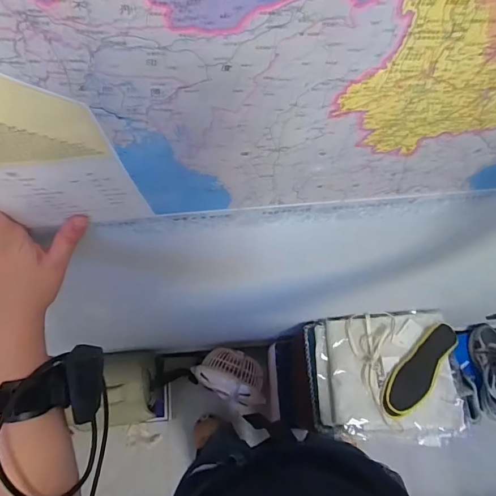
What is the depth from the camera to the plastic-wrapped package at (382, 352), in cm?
91.1
